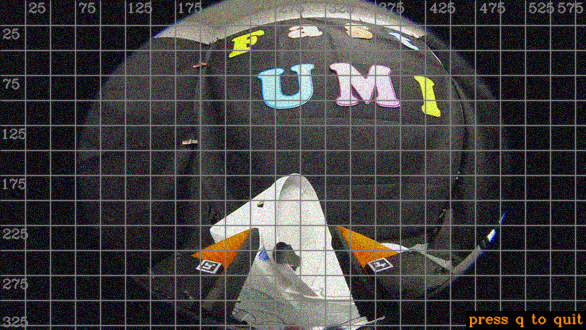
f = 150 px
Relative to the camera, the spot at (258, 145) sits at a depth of 832 mm.
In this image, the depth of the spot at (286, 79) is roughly 688 mm.
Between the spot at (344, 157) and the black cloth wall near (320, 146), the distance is 143 mm.
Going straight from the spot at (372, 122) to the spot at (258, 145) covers 650 mm.
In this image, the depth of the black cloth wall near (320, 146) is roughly 764 mm.
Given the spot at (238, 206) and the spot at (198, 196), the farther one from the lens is the spot at (238, 206).
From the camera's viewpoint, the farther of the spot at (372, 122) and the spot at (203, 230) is the spot at (203, 230).
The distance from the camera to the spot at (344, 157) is 753 mm.
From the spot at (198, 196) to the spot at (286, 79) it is 1036 mm.
